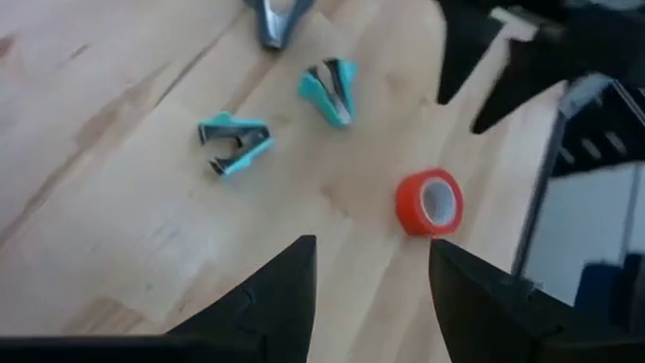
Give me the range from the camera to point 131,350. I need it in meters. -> 0.036 meters
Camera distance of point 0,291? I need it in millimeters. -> 225 millimeters
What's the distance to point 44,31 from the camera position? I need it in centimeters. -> 26.2 centimeters
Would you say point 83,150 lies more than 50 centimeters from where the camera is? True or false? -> false
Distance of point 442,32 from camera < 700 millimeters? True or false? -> true
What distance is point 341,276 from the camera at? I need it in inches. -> 12.9 inches
